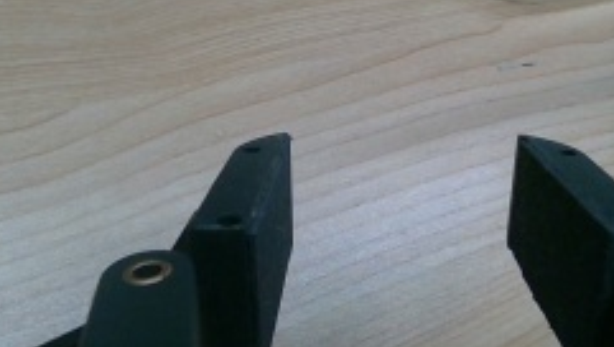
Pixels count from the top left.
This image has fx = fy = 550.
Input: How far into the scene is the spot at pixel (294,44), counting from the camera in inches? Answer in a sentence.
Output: It's roughly 7.4 in from the lens.
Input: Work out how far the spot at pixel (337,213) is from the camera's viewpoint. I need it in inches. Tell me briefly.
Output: Looks like 6.0 in.
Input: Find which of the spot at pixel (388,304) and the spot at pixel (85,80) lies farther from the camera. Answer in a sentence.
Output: It would be the spot at pixel (85,80).
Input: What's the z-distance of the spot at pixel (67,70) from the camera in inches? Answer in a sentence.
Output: The spot at pixel (67,70) sits about 6.5 in away.
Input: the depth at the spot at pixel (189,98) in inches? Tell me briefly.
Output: Around 6.6 in.
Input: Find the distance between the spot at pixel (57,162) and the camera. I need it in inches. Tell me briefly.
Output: Depth: 5.8 in.
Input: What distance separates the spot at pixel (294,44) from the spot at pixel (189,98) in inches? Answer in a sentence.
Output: My estimate is 1.7 in.
